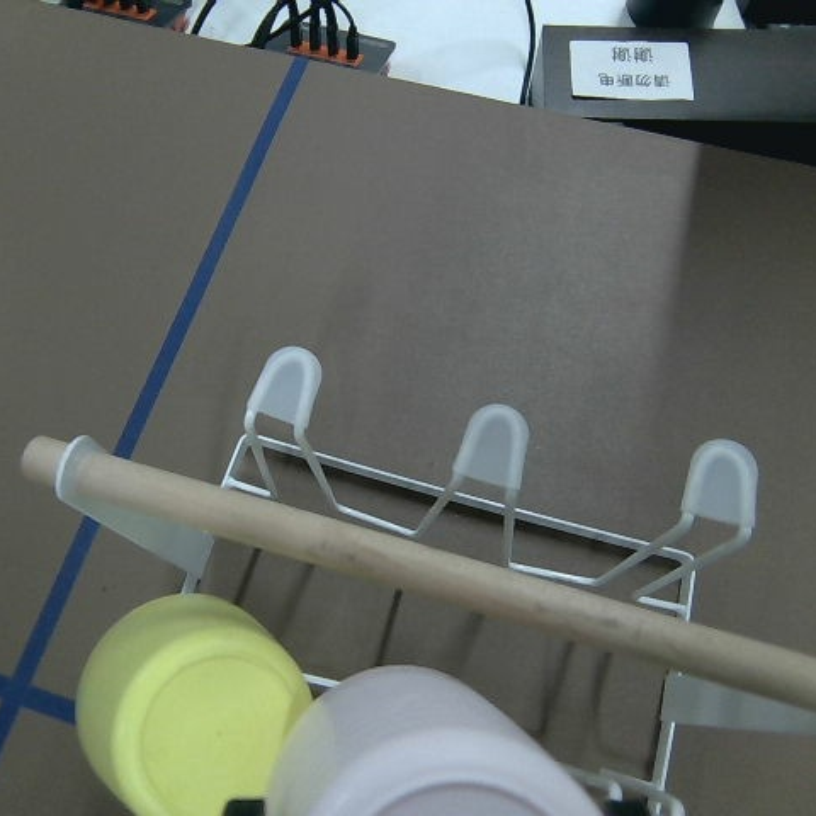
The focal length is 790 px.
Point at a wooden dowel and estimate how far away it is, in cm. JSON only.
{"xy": [466, 570], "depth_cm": 20.6}
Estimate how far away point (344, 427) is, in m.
0.41
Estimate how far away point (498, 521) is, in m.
0.39
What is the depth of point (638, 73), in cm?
52.9
